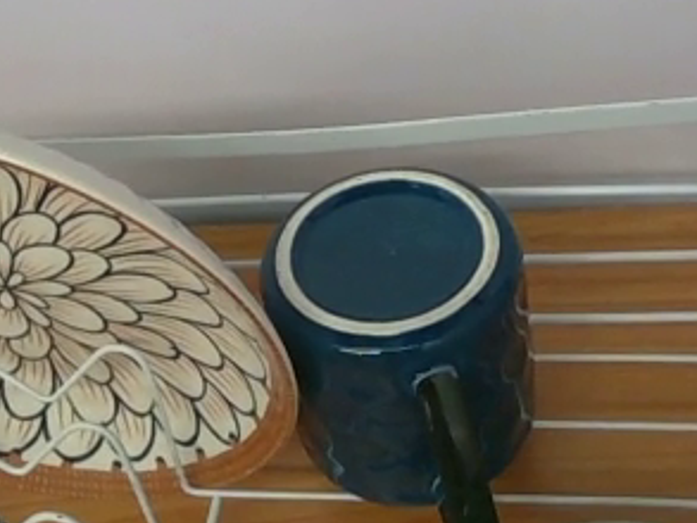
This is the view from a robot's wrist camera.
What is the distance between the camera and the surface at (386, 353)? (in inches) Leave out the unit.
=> 10.5
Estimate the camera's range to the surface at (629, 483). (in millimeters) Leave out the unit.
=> 345
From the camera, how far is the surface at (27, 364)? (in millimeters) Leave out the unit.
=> 347
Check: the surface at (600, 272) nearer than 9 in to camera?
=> No.
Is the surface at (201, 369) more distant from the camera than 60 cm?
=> No.
